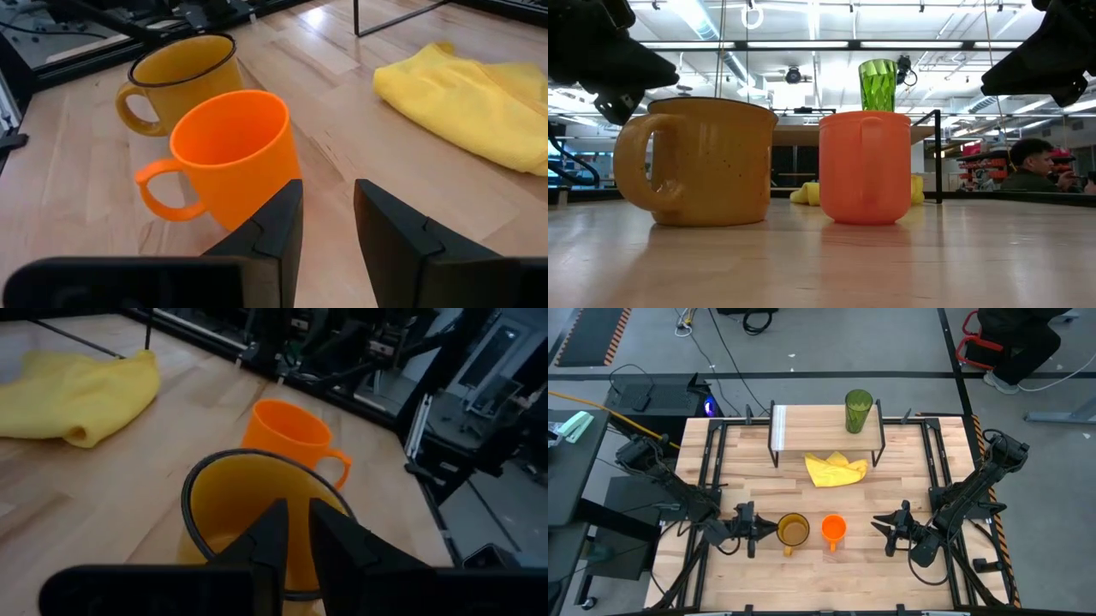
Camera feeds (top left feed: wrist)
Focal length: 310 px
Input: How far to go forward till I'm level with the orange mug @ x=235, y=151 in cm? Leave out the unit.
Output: 15.3
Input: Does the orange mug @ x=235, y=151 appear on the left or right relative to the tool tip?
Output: left
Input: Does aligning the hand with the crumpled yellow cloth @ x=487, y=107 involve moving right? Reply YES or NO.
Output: YES
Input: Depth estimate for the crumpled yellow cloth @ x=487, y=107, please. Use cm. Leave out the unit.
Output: 28.2
